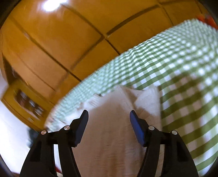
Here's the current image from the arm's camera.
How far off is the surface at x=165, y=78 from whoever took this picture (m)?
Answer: The surface at x=165, y=78 sits about 0.157 meters away.
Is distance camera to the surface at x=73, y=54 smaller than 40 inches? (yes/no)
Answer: Yes.
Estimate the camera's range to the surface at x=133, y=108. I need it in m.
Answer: Maybe 0.158 meters.
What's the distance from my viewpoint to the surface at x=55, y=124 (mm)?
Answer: Looks like 544 millimeters.
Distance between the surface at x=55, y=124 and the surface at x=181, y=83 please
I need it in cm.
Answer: Around 78.1 centimeters, point to point.
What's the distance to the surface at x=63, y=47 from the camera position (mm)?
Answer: Depth: 455 millimeters.
